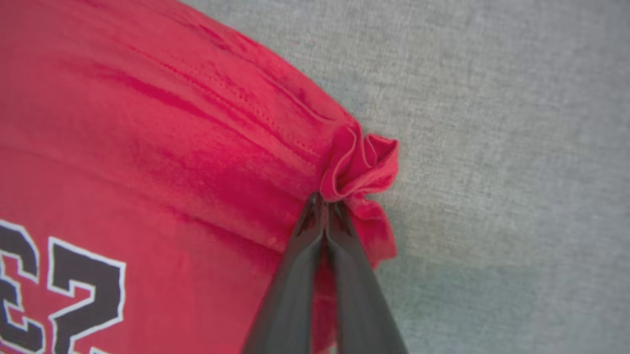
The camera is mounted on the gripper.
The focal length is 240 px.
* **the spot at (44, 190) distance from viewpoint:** 10.7 cm
